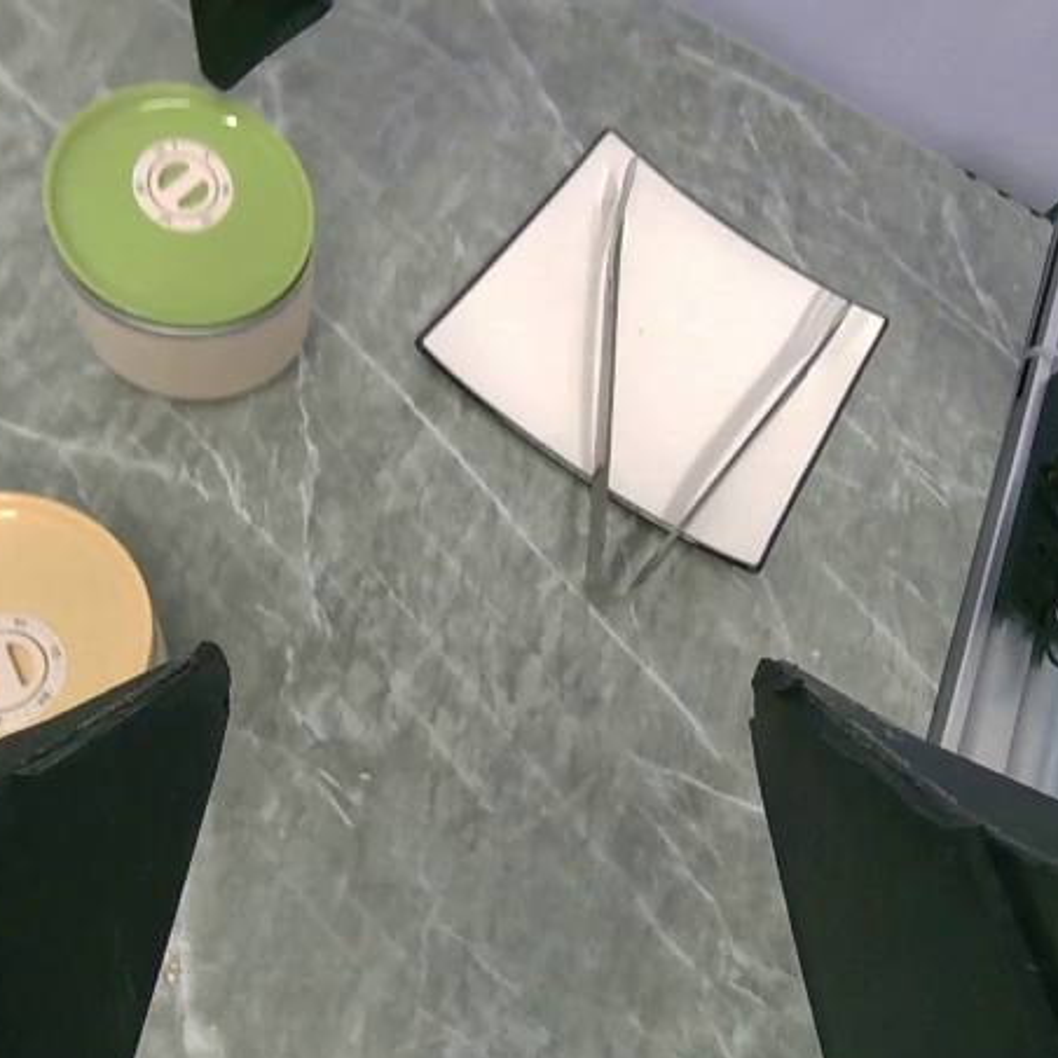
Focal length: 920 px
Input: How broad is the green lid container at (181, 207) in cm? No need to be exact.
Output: 11
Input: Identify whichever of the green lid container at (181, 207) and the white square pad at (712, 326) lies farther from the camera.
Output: white square pad
